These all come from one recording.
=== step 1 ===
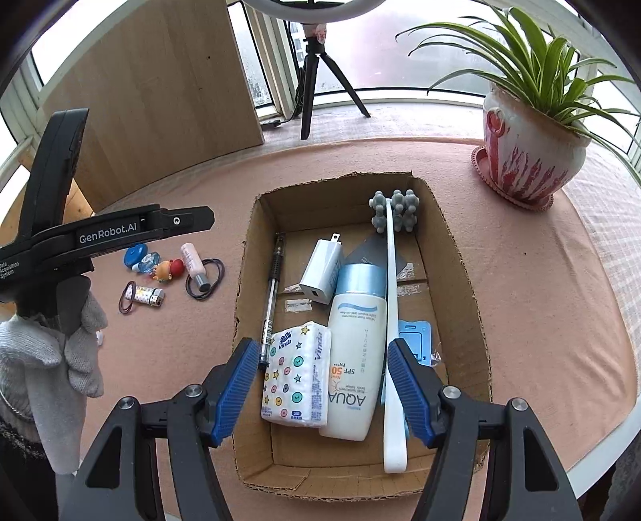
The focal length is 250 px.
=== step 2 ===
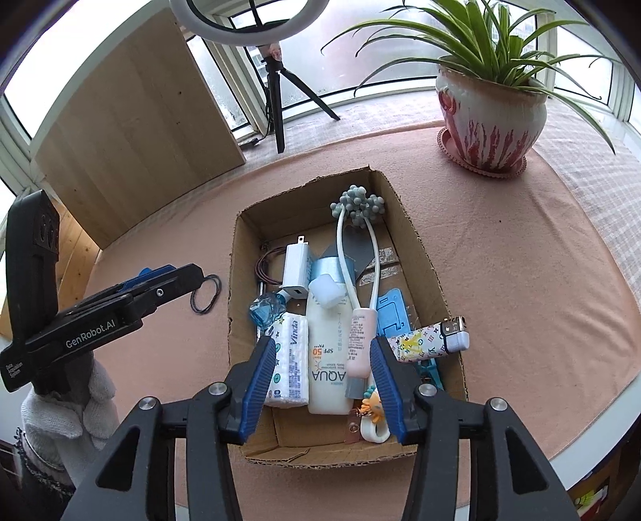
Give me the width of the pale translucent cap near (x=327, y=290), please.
3.1cm

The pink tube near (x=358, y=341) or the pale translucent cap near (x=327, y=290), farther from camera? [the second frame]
the pale translucent cap

